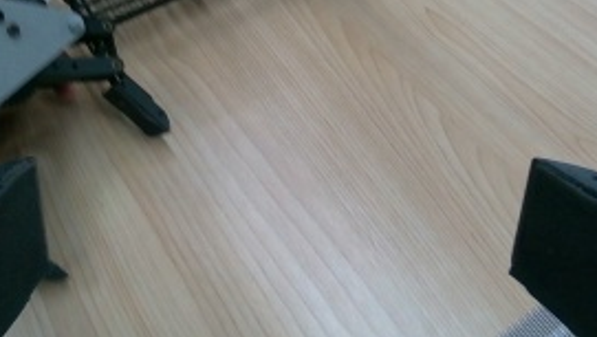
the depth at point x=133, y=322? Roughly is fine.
Roughly 23cm.

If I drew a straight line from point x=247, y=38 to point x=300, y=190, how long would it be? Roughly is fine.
Roughly 12cm.

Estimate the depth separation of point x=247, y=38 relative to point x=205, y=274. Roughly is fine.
Roughly 8cm.

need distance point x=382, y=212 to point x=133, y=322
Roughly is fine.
Roughly 14cm.

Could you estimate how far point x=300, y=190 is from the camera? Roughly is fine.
Roughly 27cm.

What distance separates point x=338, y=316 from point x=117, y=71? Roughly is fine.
Roughly 17cm.

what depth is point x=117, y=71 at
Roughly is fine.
Roughly 26cm.

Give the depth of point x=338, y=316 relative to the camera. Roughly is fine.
Roughly 23cm.

